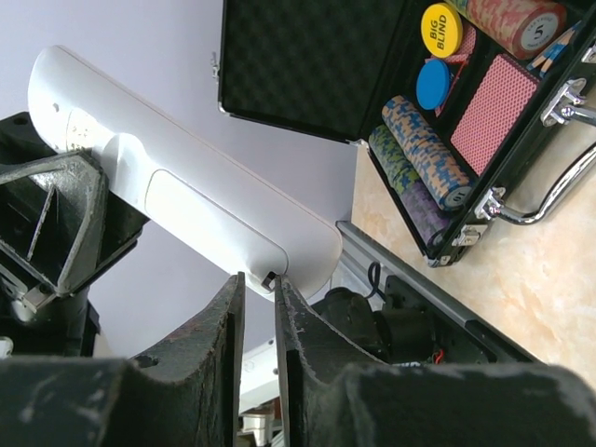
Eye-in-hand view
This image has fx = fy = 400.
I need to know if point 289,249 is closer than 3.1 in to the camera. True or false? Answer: False
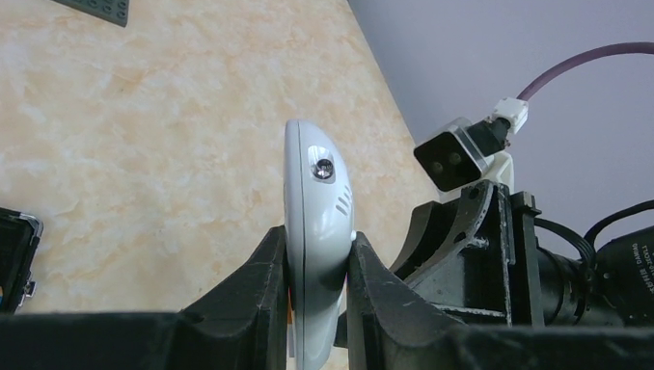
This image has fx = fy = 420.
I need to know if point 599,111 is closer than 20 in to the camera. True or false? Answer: False
